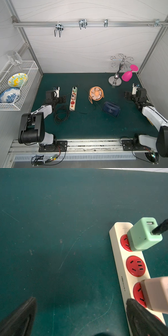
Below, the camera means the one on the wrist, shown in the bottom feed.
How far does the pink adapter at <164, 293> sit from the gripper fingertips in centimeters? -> 10.6
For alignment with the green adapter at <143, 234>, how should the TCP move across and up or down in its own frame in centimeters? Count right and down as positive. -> (9.6, -4.1)
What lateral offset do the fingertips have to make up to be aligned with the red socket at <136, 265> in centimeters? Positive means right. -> 9.8
